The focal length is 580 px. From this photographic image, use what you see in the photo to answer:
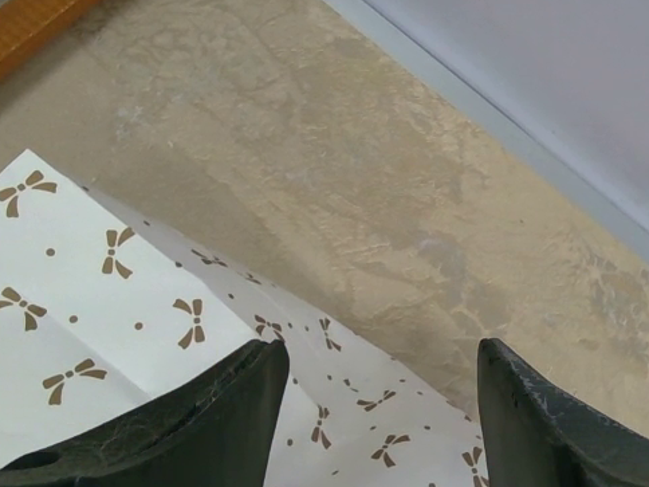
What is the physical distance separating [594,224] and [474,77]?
0.118 meters

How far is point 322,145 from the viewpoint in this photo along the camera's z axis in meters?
0.313

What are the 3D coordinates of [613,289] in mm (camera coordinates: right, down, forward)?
(178, 28, 334)

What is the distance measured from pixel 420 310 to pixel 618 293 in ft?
0.435

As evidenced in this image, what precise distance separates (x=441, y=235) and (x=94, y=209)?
180 millimetres

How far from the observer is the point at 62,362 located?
0.197 meters

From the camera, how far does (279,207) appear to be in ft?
0.992

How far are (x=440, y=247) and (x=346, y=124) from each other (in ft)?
0.279

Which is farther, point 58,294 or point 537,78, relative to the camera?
point 537,78

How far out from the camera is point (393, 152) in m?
0.321

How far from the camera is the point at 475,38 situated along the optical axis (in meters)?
0.325

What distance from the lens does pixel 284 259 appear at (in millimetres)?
298

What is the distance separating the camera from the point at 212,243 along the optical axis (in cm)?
29.3

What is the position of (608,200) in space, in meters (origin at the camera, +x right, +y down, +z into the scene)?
(0.186, -0.028, 0.357)

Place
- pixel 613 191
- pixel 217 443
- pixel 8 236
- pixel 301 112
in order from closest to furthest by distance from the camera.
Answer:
pixel 217 443 → pixel 8 236 → pixel 301 112 → pixel 613 191

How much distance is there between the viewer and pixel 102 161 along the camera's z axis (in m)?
0.290

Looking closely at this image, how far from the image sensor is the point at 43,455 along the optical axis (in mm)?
82

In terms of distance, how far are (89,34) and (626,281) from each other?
328 millimetres

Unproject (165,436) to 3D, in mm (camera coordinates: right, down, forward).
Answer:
(-23, 28, 87)

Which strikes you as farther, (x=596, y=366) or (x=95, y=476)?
(x=596, y=366)

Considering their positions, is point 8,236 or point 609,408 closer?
point 8,236

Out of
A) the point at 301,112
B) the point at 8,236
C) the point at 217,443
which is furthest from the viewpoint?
the point at 301,112

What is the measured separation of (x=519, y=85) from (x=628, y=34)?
3.33 inches
